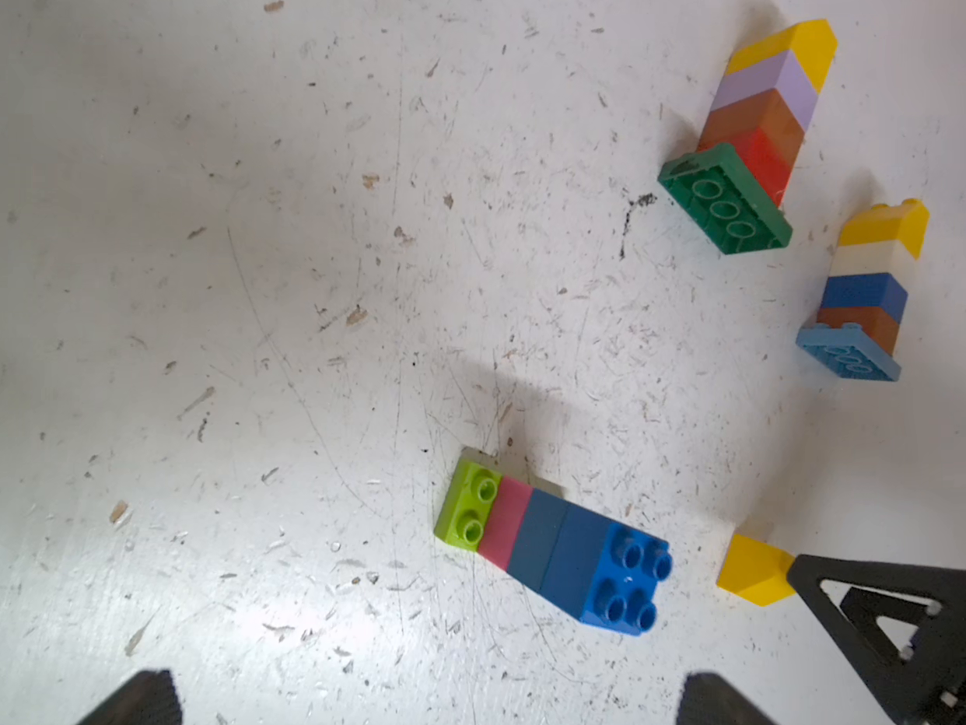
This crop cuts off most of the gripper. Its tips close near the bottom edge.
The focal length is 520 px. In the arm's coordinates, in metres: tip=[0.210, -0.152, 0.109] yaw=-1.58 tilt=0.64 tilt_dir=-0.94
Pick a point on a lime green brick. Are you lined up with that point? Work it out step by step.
Lime green brick: at (474, 481)
Spot straight below the gripper: (281, 537)
Offset right in the image ≈ 0.072 m
Offset up in the image ≈ 0.013 m
Image right, in the arm's axes = (cos(yaw), sin(yaw)) = (cos(-1.58), sin(-1.58)) = (-0.009, -1.000)
Image up, in the arm's axes = (-sin(yaw), cos(yaw)) = (1.000, -0.009)
Move = offset right · image right + offset up · image up = 0.072 · (-0.009, -1.000) + 0.013 · (1.000, -0.009) = (0.012, -0.072) m
New position = tip + move = (0.210, -0.152) + (0.012, -0.072) = (0.222, -0.224) m
Length of the move = √(0.012² + (-0.072)²) = 0.073 m
Lined up (within 0.02 m)? 0.073 ≥ 0.02, so no
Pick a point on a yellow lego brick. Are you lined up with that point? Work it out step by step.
Yellow lego brick: at (754, 569)
Spot straight below the gripper: (281, 537)
Offset right in the image ≈ 0.260 m
Offset up in the image ≈ -0.057 m
Image right, in the arm's axes = (cos(yaw), sin(yaw)) = (cos(-1.58), sin(-1.58)) = (-0.009, -1.000)
Image up, in the arm's axes = (-sin(yaw), cos(yaw)) = (1.000, -0.009)
Move = offset right · image right + offset up · image up = 0.260 · (-0.009, -1.000) + (-0.057) · (1.000, -0.009) = (-0.059, -0.259) m
New position = tip + move = (0.210, -0.152) + (-0.059, -0.259) = (0.151, -0.411) m
Length of the move = √((-0.059)² + (-0.259)²) = 0.266 m
Lined up (within 0.02 m)? 0.266 ≥ 0.02, so no
